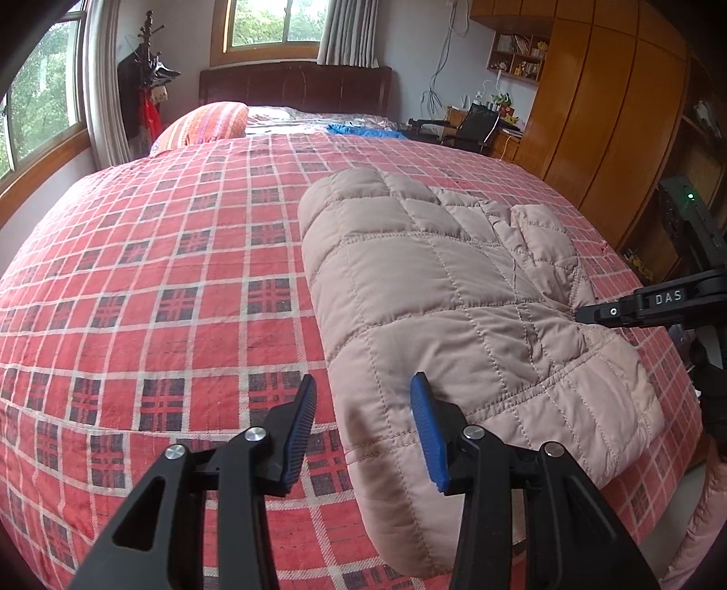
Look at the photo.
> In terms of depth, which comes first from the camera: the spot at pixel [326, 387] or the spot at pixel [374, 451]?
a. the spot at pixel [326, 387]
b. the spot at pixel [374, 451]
b
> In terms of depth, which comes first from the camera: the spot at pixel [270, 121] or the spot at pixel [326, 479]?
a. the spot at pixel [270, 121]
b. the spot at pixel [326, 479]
b
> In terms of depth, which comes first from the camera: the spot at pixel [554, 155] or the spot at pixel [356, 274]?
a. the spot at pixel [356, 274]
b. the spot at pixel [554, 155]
a
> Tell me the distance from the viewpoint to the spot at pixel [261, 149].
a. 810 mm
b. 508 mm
b
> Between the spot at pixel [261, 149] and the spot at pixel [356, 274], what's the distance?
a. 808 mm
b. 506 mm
b
